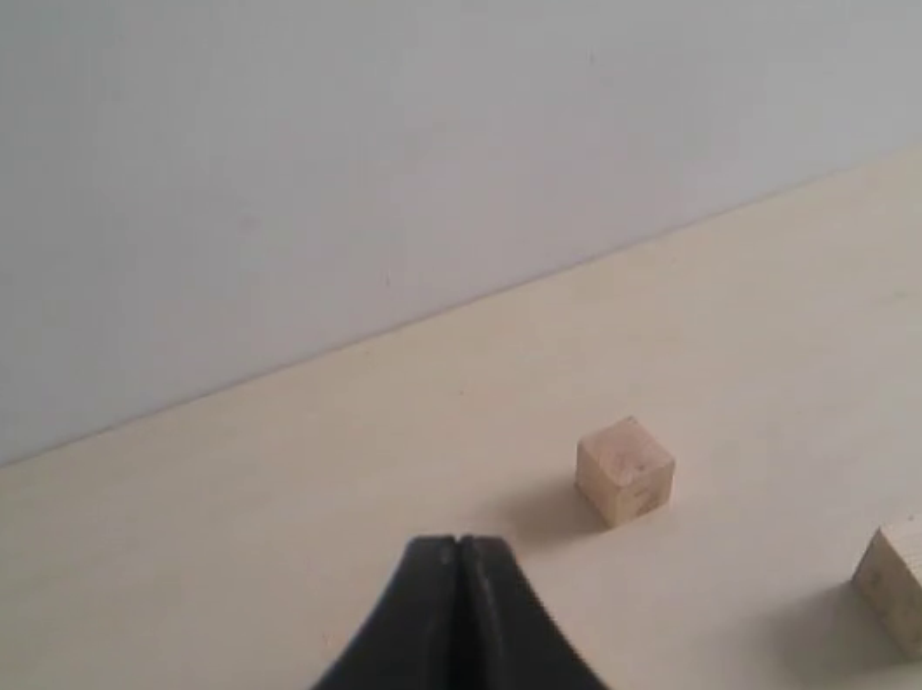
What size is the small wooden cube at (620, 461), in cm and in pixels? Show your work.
True size ≈ 5.4 cm
Opposite edges: (604, 429), (646, 513)
Size in the image = √((646 − 604)² + (513 − 429)²) = 94 px
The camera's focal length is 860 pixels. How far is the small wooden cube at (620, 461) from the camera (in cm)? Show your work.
Depth = focal length × true size ÷ size in the image = 860 × 5.4 ÷ 94 = 49.4 cm
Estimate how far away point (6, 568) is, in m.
0.496
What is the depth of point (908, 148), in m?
0.734
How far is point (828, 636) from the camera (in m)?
0.435
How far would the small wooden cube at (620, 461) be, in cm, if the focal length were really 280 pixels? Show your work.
Depth = focal length × true size ÷ size in the image = 280 × 5.4 ÷ 94 = 16.1 cm
